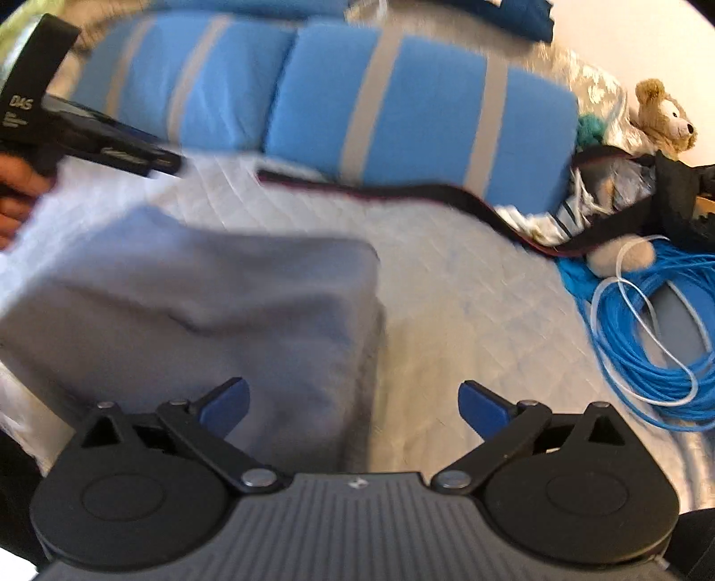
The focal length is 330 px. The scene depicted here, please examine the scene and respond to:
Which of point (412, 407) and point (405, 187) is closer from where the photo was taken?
point (412, 407)

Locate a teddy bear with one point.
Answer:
[665, 116]

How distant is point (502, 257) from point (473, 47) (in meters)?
0.497

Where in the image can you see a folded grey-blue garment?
(214, 308)

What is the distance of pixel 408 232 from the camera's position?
45.9 cm

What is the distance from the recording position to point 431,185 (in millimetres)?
526

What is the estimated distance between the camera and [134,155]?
14.8 centimetres

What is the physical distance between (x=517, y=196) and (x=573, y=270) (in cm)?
17.0

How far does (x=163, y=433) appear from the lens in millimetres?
73

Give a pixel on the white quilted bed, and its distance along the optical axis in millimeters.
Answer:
(469, 313), 336 millimeters

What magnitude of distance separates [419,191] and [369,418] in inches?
16.51

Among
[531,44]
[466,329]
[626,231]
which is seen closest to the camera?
[466,329]

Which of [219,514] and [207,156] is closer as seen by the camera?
[219,514]

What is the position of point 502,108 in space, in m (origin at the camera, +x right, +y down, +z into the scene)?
(0.269, -0.355, 0.488)

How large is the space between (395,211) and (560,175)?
344 mm

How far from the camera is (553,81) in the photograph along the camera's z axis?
48.0cm

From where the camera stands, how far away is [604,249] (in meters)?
0.439

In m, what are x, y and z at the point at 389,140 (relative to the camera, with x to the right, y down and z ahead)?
(0.061, -0.287, 0.536)

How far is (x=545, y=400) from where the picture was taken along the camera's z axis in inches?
10.12

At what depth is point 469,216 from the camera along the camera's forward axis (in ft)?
1.720
